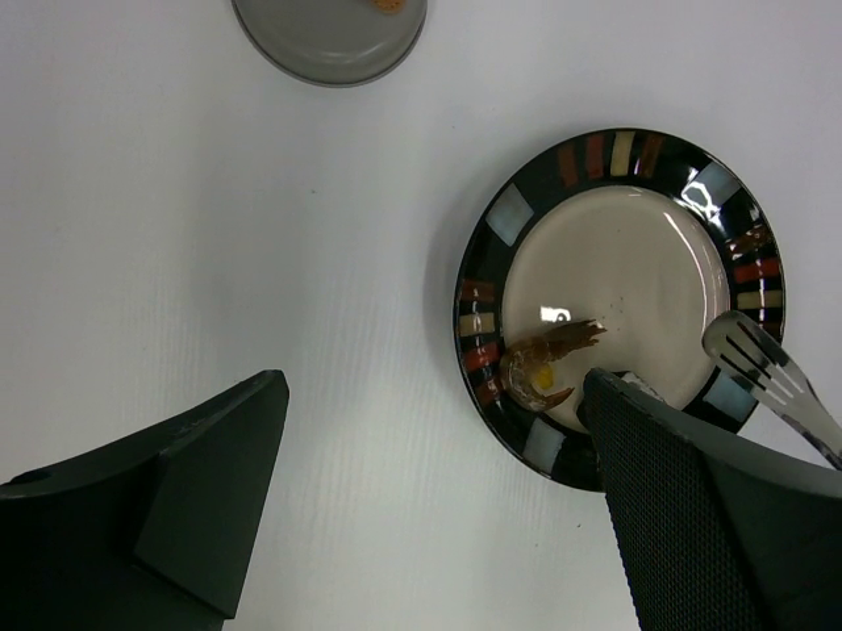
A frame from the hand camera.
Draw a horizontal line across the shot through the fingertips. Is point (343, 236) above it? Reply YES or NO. YES
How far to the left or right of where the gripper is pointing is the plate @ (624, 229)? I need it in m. Right: 0.122 meters
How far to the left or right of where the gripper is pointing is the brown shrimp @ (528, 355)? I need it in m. Right: 0.058 meters
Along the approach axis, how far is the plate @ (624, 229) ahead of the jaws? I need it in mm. 170 millimeters
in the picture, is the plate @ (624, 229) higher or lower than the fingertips Higher
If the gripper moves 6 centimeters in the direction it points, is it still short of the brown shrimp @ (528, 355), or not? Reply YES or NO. YES
